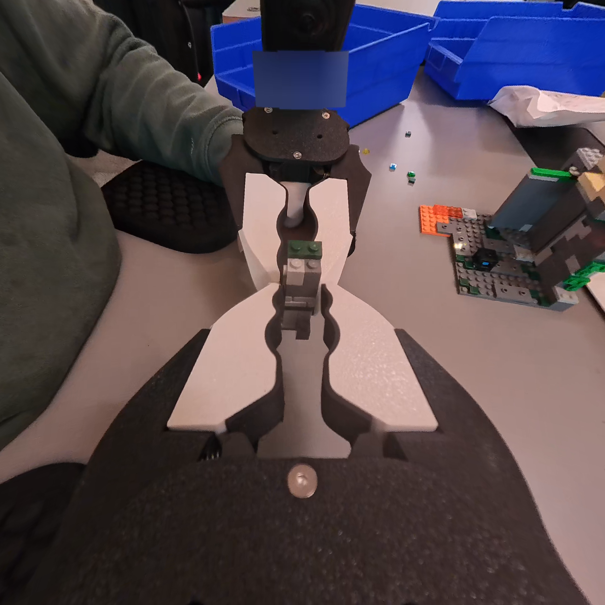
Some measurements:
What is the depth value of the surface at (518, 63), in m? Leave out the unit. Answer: 0.417
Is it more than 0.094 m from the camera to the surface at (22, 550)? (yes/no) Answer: Yes
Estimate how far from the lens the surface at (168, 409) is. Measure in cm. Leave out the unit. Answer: 6.7
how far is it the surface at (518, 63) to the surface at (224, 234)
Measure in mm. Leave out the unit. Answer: 562
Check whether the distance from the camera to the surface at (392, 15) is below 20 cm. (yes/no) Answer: No
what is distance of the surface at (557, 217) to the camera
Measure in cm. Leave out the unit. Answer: 24.9
